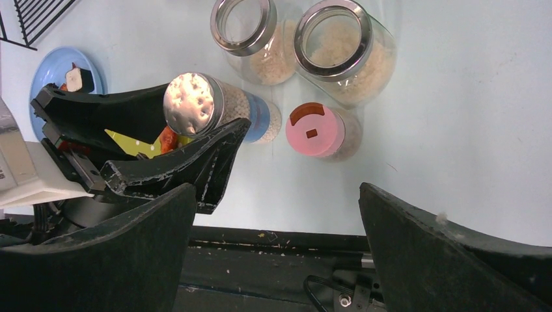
**Is the white-lidded jar at pixel (204, 102)'s pixel column index in the image lower than the pink-lidded jar at pixel (323, 128)'s?**
yes

**In a mirror-image copy of the picture, is the pink-lidded jar at pixel (323, 128) farther left than the white-lidded jar at pixel (204, 102)?**
yes

